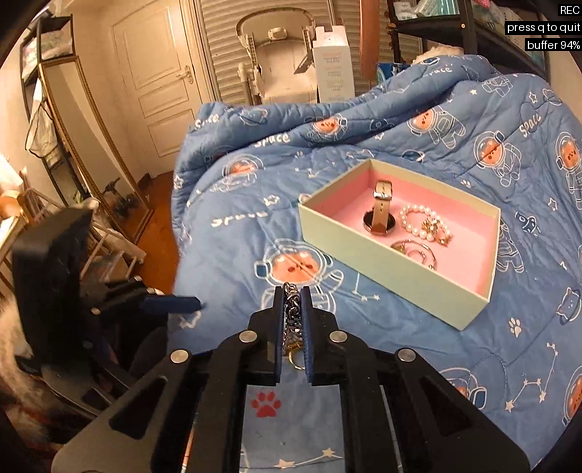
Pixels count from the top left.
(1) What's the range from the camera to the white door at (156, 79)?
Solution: It's 58.8 inches away.
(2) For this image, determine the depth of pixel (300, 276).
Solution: Close to 8.4 inches.
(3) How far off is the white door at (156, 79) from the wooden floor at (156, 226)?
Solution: I get 58.6 inches.
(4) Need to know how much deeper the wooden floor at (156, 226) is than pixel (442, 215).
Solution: Just about 45.8 inches.
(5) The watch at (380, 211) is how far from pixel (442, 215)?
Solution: About 4.4 inches, straight-line.
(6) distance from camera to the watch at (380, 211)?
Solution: Close to 8.7 inches.
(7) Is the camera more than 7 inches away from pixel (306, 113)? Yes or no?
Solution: Yes.
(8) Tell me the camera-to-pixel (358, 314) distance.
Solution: Pixel (358, 314) sits about 6.9 inches away.
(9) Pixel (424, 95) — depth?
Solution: The camera is 12.9 inches from pixel (424, 95).
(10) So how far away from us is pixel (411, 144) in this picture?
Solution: Somewhere near 14.1 inches.
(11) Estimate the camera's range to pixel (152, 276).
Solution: 41.4 inches or so.
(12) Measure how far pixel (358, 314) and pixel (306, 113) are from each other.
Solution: 16.0 inches
